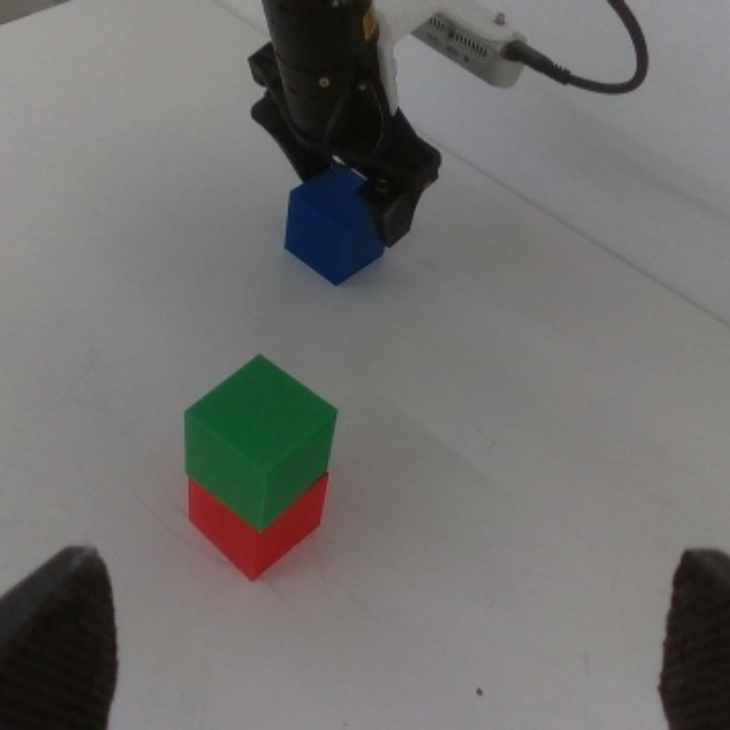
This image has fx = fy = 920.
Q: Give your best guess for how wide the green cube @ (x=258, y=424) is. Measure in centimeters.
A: About 6.6 cm.
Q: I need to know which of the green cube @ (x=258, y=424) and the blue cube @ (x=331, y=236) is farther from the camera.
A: Farther: the blue cube
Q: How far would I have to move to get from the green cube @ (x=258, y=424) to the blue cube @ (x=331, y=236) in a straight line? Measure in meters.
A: Around 0.212 m.
